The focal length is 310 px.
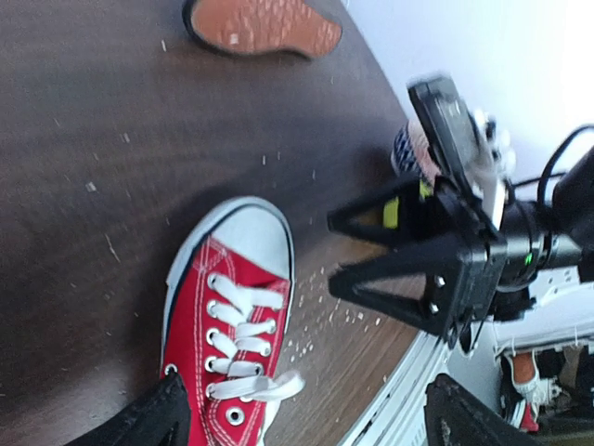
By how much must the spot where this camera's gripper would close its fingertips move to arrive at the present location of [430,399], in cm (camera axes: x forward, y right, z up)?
(-0.1, 4.2, -0.5)

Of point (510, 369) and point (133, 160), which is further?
point (510, 369)

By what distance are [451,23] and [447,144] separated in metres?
0.60

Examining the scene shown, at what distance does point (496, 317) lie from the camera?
0.44 meters

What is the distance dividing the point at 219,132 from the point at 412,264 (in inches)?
7.83

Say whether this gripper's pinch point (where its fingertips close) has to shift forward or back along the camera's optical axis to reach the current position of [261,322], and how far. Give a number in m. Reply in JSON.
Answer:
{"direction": "forward", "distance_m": 0.090}

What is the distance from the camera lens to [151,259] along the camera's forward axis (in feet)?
0.63

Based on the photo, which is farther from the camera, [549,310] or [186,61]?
[549,310]

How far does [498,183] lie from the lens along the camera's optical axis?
16.3 cm

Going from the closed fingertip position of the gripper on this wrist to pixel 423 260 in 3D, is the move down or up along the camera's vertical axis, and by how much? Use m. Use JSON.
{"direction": "up", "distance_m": 0.038}

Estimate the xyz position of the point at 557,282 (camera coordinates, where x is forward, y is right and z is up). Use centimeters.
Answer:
(36.2, 38.1, -7.5)

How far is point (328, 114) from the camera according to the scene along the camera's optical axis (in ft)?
1.29

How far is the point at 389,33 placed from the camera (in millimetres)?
622

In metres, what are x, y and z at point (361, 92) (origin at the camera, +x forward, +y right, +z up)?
(0.495, 0.097, 0.240)

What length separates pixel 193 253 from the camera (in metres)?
0.17

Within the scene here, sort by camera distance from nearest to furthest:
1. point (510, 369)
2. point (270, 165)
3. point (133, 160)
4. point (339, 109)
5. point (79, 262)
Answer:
point (79, 262)
point (133, 160)
point (270, 165)
point (339, 109)
point (510, 369)

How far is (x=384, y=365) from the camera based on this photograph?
33.4 cm

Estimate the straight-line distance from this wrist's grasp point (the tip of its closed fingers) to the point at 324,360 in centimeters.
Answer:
19.3

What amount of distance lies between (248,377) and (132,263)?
0.341 ft

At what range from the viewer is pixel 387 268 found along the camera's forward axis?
16.3cm

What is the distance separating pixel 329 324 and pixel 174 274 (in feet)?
0.56

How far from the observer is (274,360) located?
0.18m

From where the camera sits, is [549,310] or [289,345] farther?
[549,310]

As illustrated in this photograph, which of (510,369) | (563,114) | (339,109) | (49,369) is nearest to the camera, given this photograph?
(49,369)

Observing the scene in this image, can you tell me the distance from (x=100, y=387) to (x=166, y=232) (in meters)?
0.11

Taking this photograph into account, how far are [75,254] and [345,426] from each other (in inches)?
10.87

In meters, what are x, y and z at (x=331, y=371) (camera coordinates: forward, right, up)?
(0.276, 0.025, -0.131)
